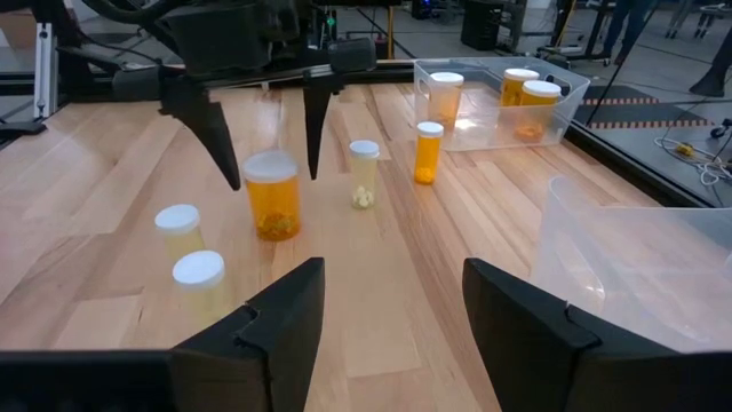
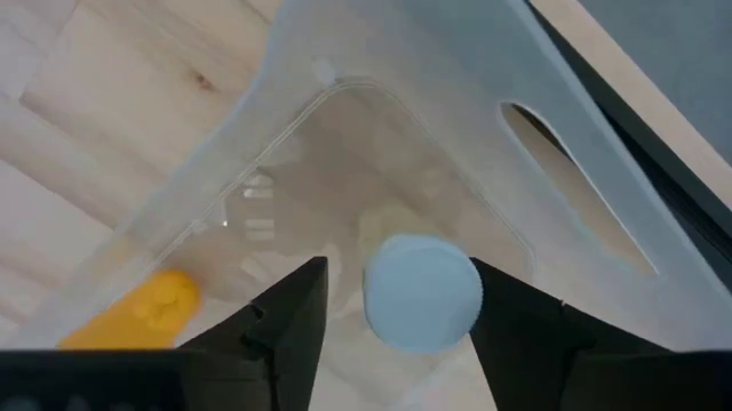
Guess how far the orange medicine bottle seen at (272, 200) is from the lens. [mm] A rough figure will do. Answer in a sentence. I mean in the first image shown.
The orange medicine bottle seen at (272, 200) lies at roughly 300 mm from the camera.
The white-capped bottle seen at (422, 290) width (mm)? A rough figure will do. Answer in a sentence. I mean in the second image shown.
The physical width of the white-capped bottle seen at (422, 290) comes out to 26 mm.
